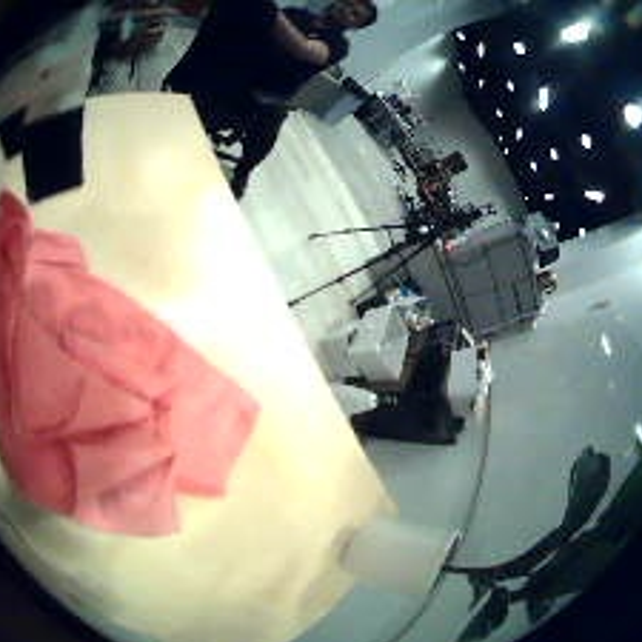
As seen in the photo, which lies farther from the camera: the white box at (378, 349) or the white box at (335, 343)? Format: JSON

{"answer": "white box at (335, 343)"}

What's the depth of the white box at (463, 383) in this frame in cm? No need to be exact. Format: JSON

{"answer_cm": 84}

